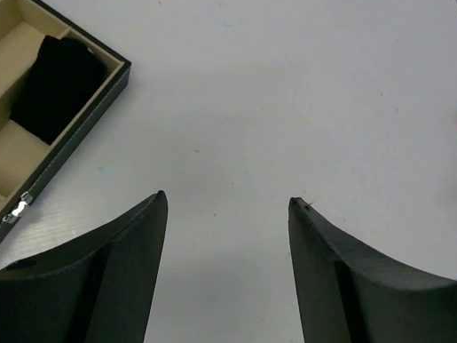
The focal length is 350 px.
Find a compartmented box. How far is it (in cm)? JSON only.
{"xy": [6, 164], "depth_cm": 31.8}
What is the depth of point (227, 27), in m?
0.458
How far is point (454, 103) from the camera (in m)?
0.600
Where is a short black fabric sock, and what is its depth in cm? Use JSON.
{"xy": [66, 75], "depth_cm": 31.6}
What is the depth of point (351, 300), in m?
0.065
